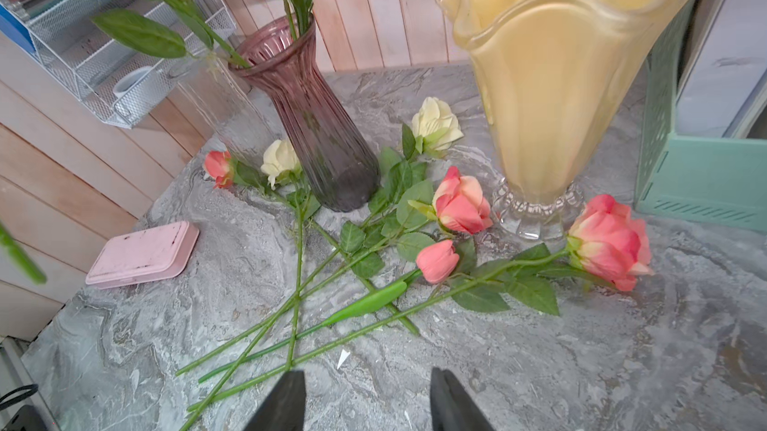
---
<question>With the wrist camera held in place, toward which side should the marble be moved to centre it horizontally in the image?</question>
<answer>left</answer>
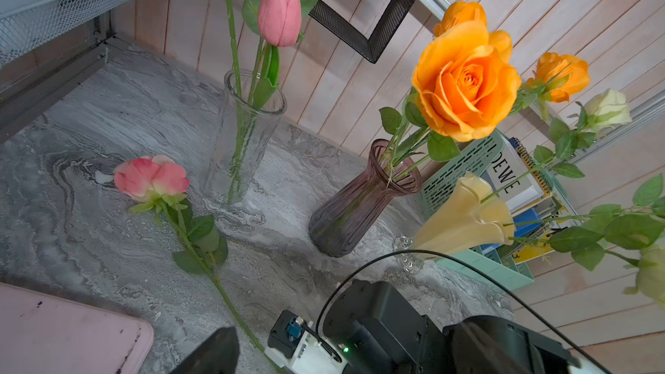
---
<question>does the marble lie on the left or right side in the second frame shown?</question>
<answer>left</answer>
